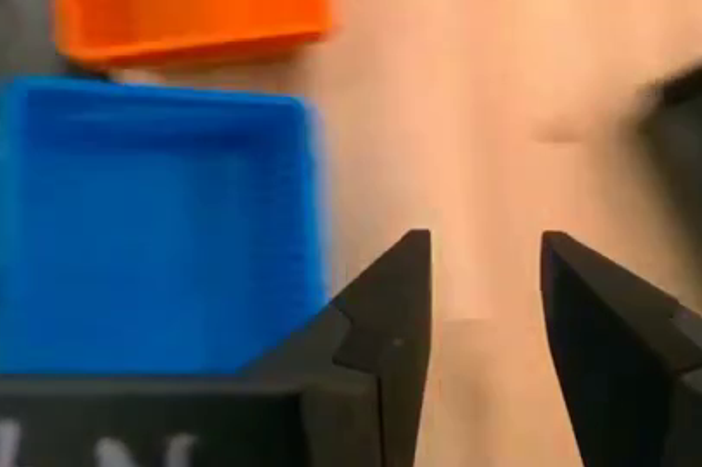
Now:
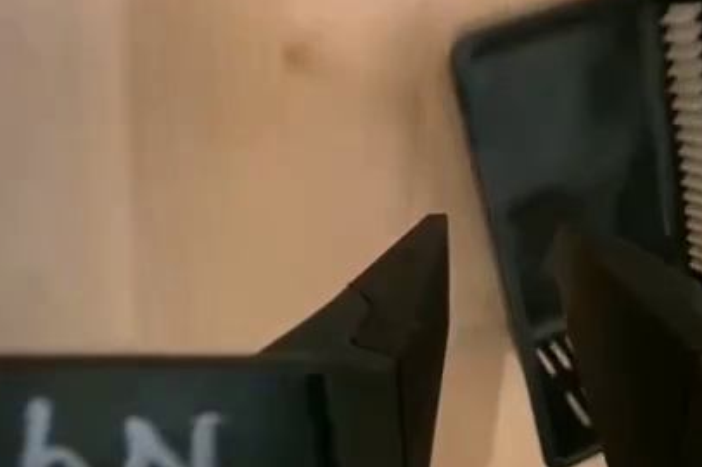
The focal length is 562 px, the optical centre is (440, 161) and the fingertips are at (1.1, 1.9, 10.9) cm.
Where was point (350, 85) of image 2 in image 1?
[577, 131]
